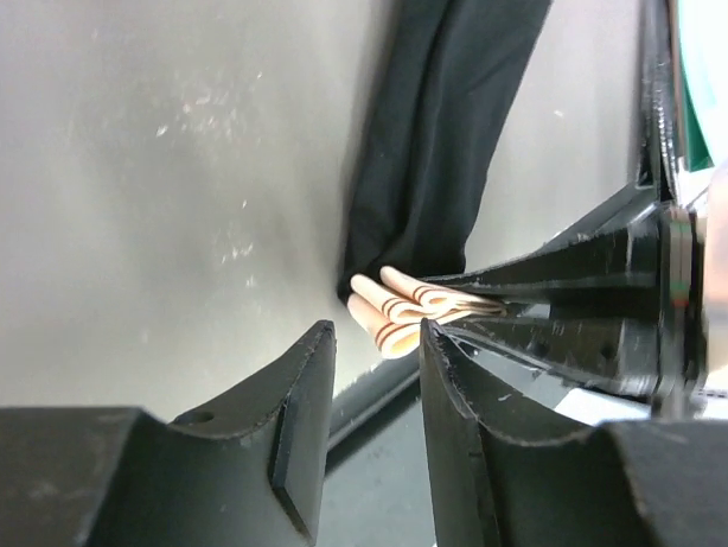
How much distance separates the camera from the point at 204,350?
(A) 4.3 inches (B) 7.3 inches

(B)

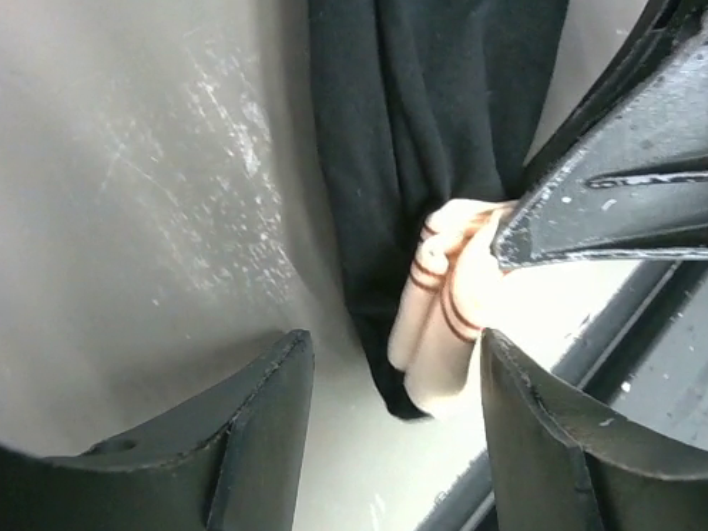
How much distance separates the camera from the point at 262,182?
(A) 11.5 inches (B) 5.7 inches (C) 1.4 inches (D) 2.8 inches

(B)

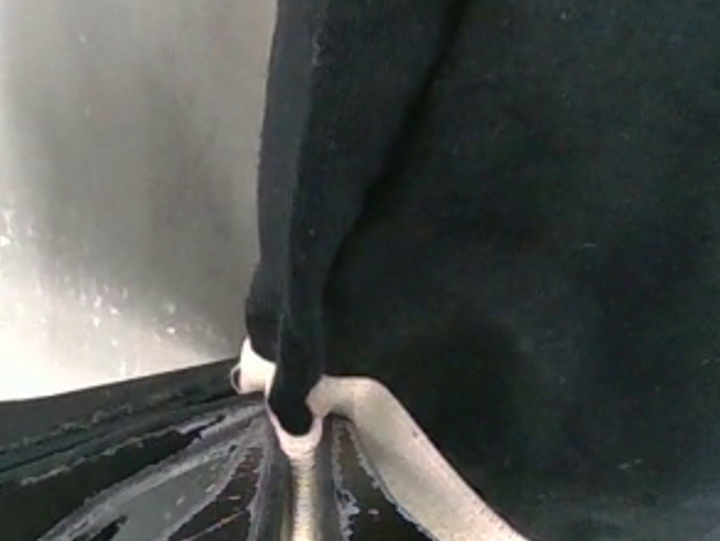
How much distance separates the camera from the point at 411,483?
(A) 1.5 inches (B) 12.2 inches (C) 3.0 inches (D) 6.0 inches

(D)

